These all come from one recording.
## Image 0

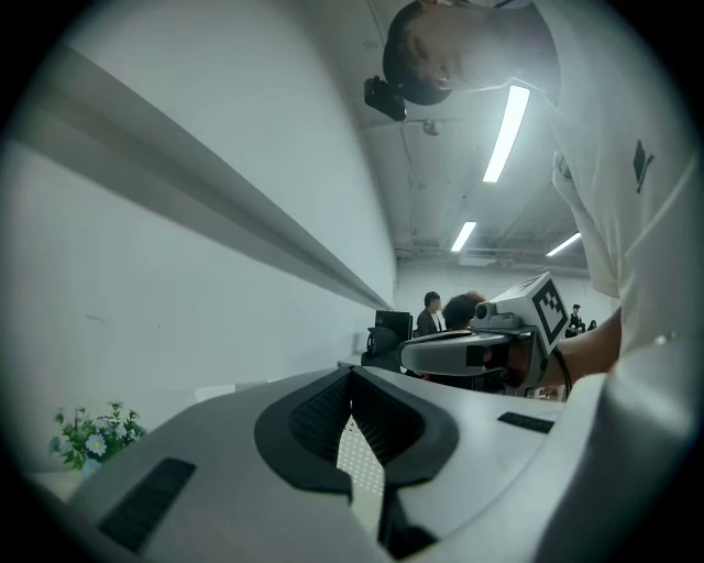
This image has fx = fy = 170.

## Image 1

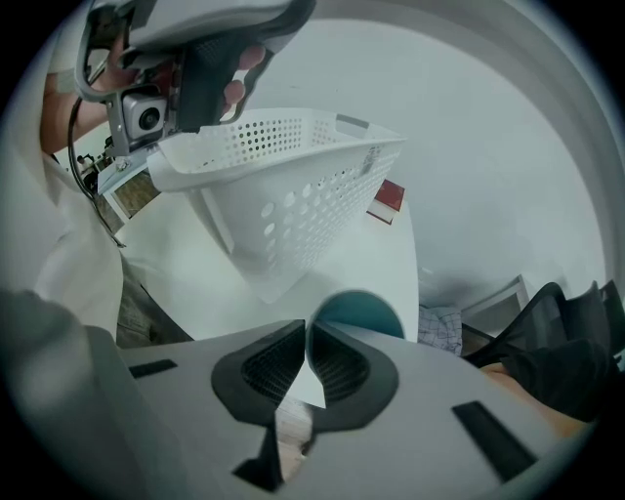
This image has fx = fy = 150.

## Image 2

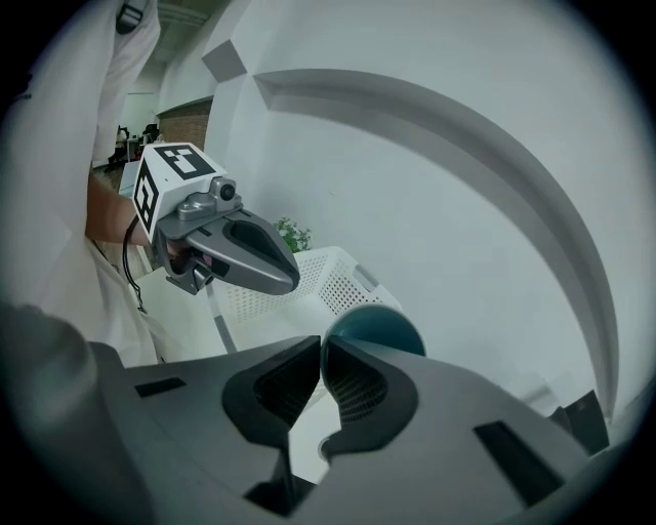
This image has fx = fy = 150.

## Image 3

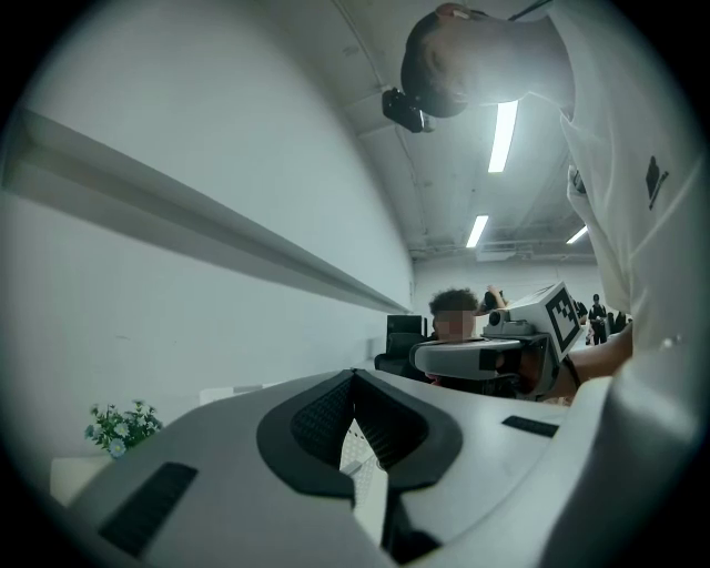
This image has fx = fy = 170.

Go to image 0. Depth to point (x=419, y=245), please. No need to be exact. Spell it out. four hundred sixty-nine centimetres
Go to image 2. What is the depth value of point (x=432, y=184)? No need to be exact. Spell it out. forty-four centimetres
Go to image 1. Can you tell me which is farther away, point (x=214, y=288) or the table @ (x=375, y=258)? the table @ (x=375, y=258)
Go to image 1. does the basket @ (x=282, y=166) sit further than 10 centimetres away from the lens no
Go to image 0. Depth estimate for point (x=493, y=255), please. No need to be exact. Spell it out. four hundred nine centimetres
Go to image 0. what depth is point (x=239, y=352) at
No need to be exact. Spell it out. fifty-one centimetres
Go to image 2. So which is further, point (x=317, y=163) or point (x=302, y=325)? point (x=317, y=163)
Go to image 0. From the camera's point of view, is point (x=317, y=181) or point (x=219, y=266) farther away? point (x=317, y=181)
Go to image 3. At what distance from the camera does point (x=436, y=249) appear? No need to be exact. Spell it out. four hundred sixty centimetres
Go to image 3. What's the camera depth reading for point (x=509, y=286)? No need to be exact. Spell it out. three hundred eighty-nine centimetres
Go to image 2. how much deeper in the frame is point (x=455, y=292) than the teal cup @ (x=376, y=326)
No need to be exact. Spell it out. thirty-nine centimetres
